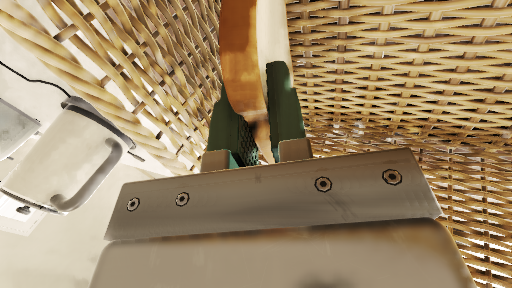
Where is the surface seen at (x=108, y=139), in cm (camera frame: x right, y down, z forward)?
(-31.9, -1.0, 48.0)

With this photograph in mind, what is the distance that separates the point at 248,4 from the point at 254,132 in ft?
0.18

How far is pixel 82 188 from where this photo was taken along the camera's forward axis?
1.348 feet

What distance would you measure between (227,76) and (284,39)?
9.8 centimetres

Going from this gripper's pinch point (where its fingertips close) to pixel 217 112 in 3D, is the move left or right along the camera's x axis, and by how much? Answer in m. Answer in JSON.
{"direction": "left", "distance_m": 0.020}

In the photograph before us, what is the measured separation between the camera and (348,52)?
16.7 centimetres

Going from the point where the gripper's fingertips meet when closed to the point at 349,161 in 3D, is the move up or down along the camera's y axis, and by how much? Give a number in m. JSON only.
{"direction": "down", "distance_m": 0.035}

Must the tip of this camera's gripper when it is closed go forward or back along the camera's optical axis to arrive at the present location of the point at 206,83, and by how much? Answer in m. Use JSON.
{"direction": "forward", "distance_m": 0.037}

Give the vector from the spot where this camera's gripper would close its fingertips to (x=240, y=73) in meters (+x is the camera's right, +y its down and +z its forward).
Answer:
(-0.008, 0.006, -0.052)

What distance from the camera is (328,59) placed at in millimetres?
180

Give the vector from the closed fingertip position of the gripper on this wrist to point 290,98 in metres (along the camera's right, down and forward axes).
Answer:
(0.011, 0.011, -0.035)

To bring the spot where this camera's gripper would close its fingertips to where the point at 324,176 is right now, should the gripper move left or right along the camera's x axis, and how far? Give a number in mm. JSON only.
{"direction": "right", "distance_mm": 17}

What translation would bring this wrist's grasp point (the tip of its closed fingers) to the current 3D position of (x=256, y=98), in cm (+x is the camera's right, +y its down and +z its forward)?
(-0.3, 1.3, -4.7)

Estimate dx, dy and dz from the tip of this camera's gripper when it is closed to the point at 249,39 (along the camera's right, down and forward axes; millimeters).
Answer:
(-5, -5, -54)

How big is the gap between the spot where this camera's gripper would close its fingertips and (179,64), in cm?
5.9

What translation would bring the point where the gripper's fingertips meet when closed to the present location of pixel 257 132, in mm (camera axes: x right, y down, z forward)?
(-2, 24, -17)

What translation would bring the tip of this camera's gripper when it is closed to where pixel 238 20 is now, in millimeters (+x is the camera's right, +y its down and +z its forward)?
(-9, -12, -53)

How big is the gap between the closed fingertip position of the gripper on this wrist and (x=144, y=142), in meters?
0.07

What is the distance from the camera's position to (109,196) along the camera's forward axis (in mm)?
5123

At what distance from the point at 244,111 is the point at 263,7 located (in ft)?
0.15
